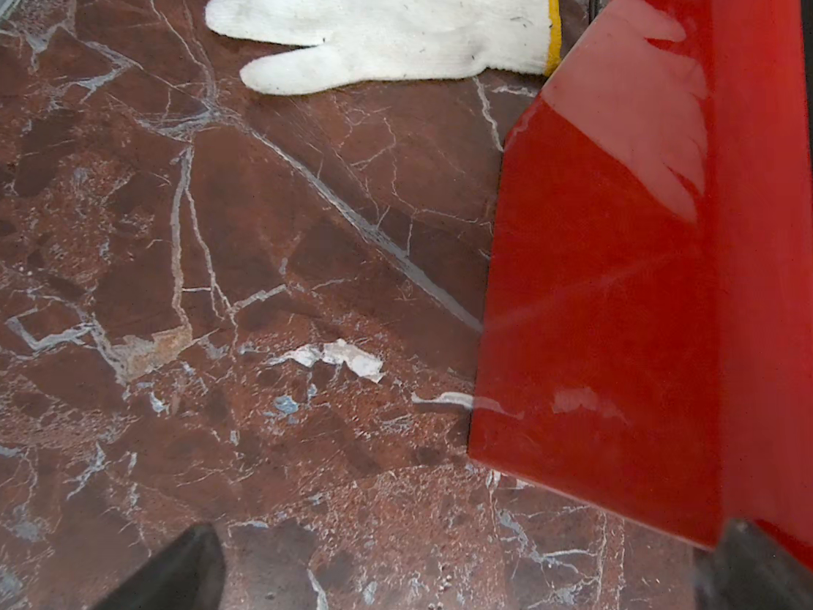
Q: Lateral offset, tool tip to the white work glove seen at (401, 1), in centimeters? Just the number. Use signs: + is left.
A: +4.0
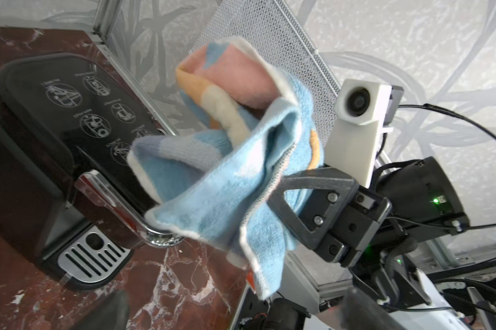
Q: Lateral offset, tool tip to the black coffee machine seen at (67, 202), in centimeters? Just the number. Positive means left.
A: +15.8
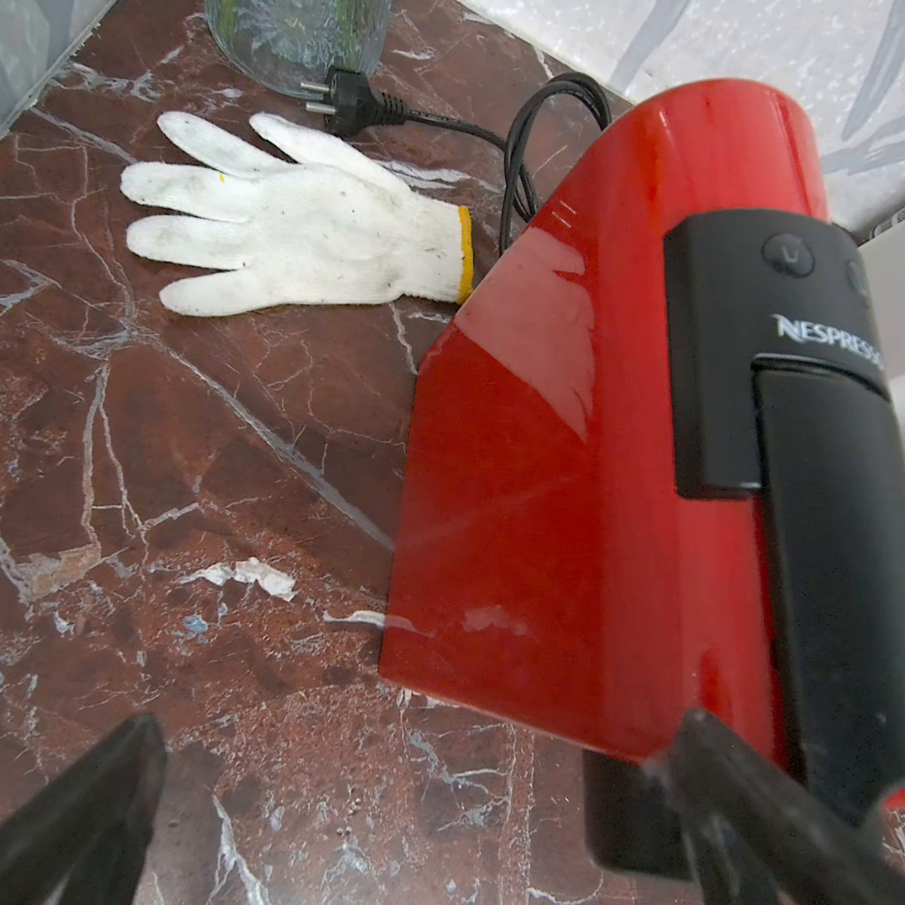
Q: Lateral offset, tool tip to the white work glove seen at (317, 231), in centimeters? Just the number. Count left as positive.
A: +6.2
